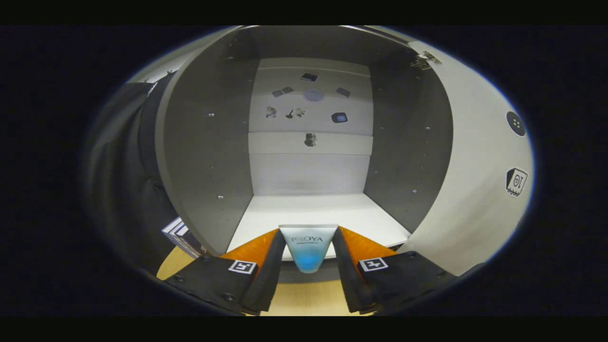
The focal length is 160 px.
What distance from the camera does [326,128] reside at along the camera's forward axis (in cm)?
44.5

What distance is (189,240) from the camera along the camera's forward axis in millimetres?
317

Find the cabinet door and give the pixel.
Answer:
[479, 156]

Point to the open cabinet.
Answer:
(209, 156)

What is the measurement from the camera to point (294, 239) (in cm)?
14.4

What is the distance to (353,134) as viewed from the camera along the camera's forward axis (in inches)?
18.10

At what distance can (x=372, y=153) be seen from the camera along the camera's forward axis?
0.47 m

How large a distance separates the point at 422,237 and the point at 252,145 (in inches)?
19.93

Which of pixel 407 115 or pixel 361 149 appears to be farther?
pixel 361 149

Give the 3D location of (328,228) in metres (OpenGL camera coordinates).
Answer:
(0.020, -0.057, -0.143)

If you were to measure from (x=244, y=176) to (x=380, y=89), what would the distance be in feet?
1.63

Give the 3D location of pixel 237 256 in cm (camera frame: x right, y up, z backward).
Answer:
(-4.8, -6.2, -8.6)

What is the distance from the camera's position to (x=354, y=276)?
6.7cm

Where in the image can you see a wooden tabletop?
(304,297)

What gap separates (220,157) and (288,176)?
0.842 feet

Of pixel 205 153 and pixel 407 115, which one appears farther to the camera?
pixel 407 115

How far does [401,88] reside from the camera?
26.9 centimetres

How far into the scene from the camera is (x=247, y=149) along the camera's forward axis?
0.42 meters

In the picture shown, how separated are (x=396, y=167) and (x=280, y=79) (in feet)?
1.43

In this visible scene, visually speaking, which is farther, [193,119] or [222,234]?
[222,234]

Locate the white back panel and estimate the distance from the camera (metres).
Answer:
(308, 109), 0.419 metres
